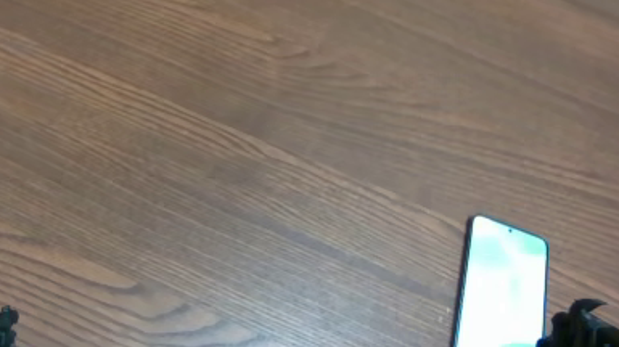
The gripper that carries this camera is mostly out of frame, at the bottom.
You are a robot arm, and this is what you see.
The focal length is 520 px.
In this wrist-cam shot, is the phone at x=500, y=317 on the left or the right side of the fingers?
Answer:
Right
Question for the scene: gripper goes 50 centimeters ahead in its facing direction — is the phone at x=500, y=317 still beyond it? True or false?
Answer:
False
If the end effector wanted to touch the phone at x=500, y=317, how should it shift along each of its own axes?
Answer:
Right 19.6 centimeters, then down 24.0 centimeters, then forward 26.4 centimeters
